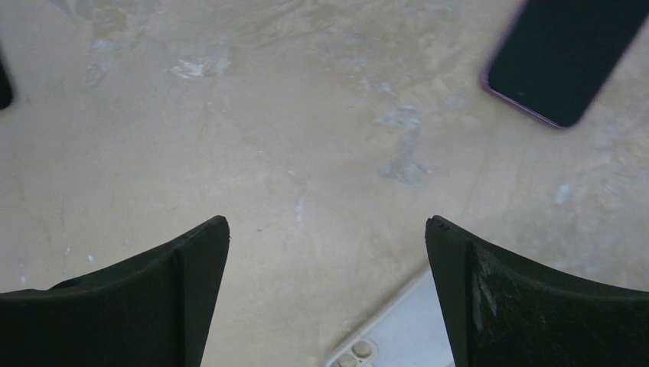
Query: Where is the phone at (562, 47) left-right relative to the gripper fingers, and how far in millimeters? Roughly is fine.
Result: right: 148 mm
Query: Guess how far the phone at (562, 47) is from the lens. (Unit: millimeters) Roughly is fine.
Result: ~208 mm
